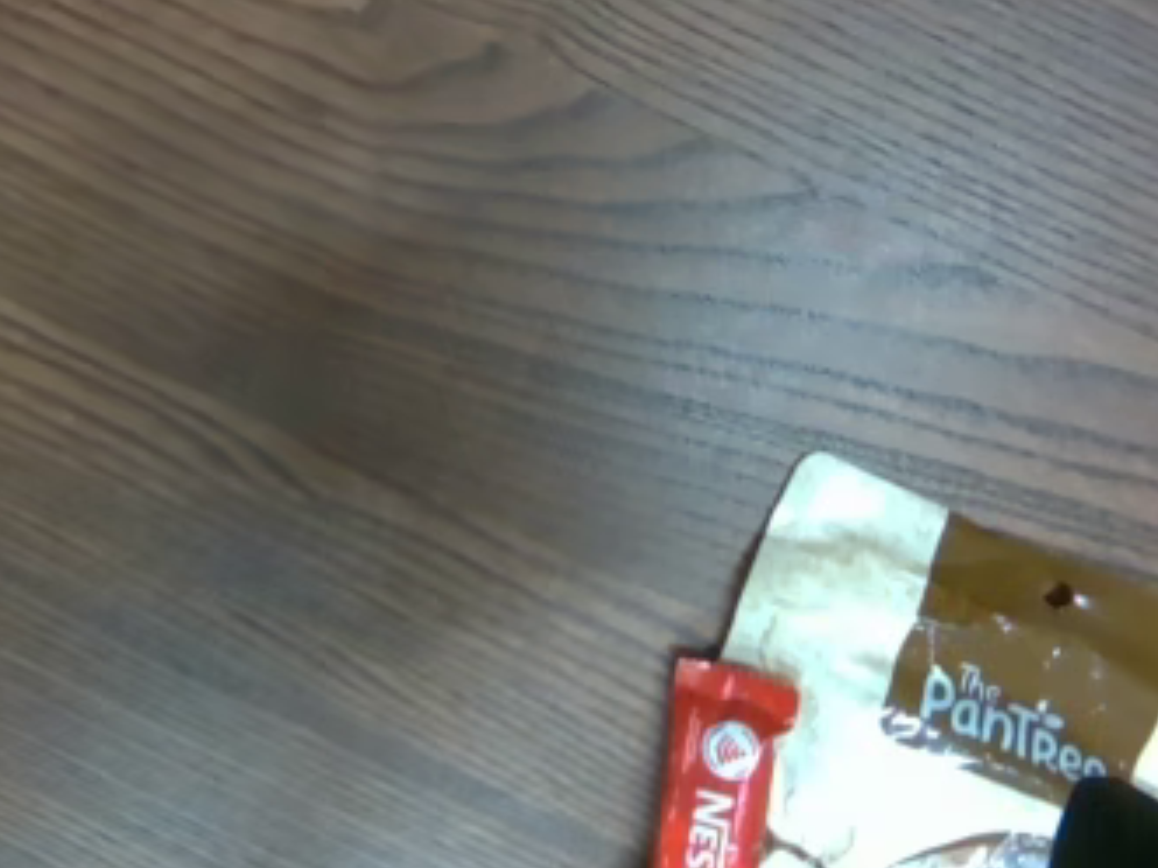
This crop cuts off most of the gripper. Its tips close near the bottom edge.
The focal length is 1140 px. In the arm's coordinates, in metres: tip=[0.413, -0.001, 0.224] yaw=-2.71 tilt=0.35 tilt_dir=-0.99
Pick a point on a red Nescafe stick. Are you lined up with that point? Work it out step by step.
Red Nescafe stick: at (729, 701)
Spot straight below the gripper: (482, 469)
Gap right in the image ≈ 0.069 m
Gap up in the image ≈ -0.059 m
Image right, in the arm's axes = (cos(yaw), sin(yaw)) = (cos(-2.71), sin(-2.71)) = (-0.908, -0.418)
Image up, in the arm's axes = (-sin(yaw), cos(yaw)) = (0.418, -0.908)
Move = gap right * image right + gap up * image up = 0.069 * (-0.908, -0.418) + (-0.059) * (0.418, -0.908) = (-0.087, 0.025) m
Target = tip + move = (0.413, -0.001) + (-0.087, 0.025) = (0.326, 0.024) m
Length of the move = sqrt((-0.087)^2 + 0.025^2) = 0.091 m
Lined up (within 0.02 m)? 0.091 >= 0.02, so no
